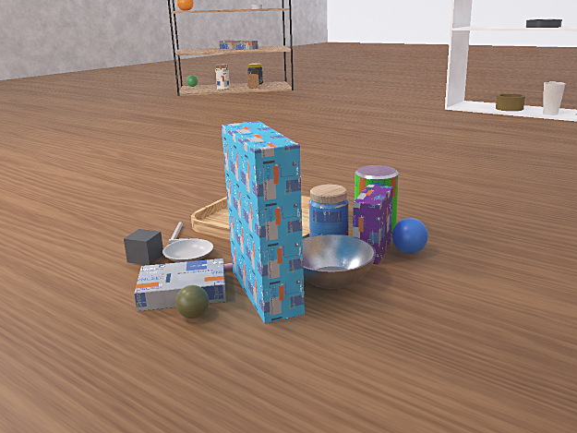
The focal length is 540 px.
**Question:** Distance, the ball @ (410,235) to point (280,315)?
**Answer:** 0.261 meters

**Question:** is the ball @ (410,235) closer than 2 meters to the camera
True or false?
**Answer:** True

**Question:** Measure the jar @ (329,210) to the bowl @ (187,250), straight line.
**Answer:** 0.245 meters

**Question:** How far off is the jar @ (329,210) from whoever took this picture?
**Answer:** 0.839 meters

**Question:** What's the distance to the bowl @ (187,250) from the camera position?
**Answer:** 0.901 meters

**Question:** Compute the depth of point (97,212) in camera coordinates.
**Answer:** 1.096 meters

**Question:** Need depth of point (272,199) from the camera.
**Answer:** 0.639 meters

